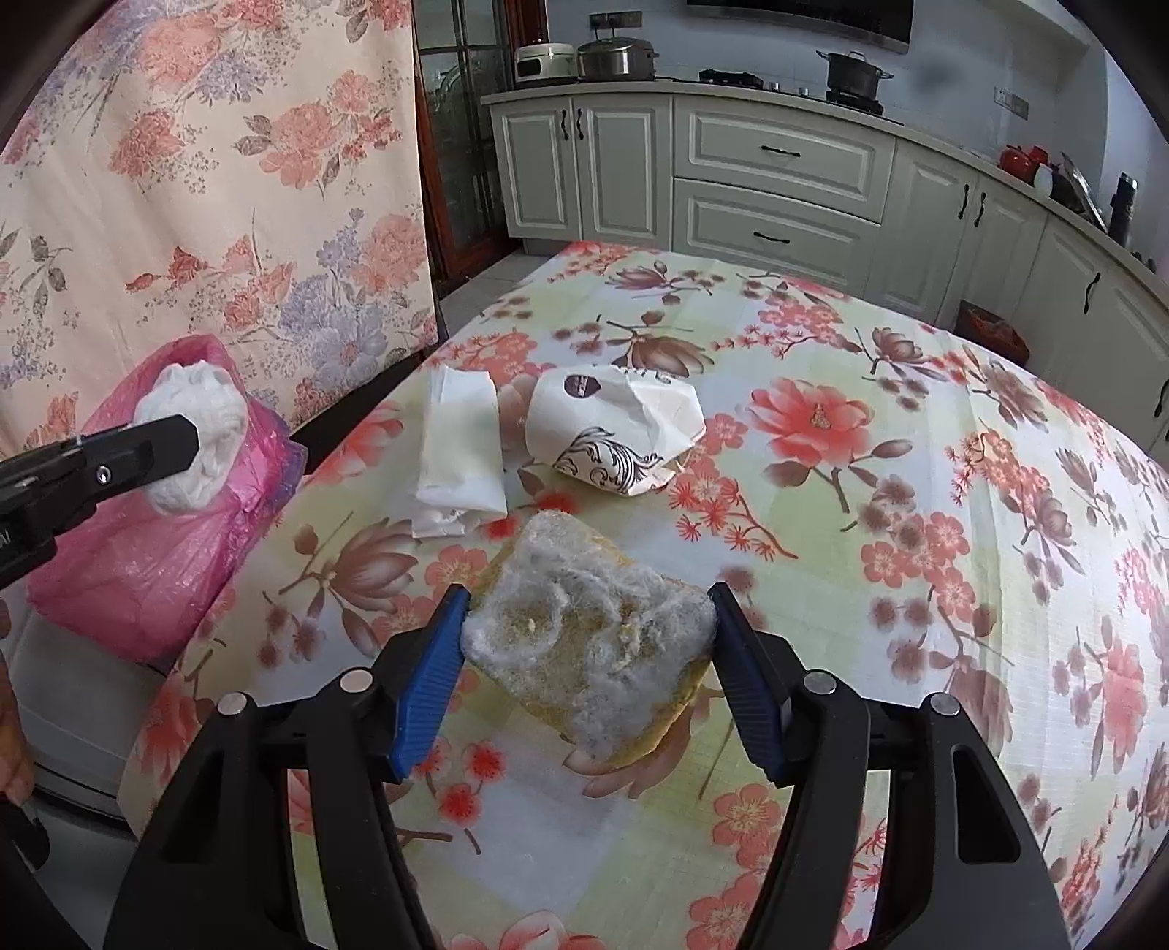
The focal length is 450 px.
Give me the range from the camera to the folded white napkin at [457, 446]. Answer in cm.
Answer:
20.7 centimetres.
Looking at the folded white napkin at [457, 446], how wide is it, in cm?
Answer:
3.9 centimetres.
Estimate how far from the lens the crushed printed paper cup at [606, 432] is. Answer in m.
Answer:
0.178 metres.
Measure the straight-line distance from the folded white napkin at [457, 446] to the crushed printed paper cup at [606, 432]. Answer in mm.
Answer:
75 millimetres.
